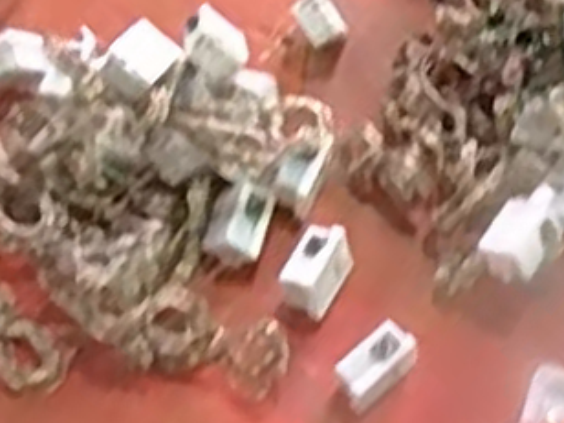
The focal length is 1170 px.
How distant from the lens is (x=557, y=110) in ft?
1.268

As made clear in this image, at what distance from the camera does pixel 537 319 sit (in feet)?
1.278

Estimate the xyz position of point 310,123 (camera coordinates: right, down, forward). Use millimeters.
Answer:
(10, -31, 414)

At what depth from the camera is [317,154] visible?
0.411 metres

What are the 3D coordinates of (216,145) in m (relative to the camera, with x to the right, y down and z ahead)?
(-0.021, -0.022, 0.395)

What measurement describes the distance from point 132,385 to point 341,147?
11.1 centimetres

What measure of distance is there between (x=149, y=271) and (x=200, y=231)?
25mm

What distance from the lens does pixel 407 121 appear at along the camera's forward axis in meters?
0.419

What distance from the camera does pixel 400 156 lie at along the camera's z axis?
409 mm

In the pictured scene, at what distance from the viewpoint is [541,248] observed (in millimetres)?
376

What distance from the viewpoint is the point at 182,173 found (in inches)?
16.47

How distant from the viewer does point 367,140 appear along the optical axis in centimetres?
42.0

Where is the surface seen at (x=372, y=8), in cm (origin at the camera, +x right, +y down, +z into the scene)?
(3.6, -8.1, 46.3)

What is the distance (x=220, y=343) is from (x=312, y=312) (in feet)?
0.106

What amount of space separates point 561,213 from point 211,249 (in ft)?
0.392

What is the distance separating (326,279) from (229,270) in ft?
0.117

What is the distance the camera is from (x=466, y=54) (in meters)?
0.431
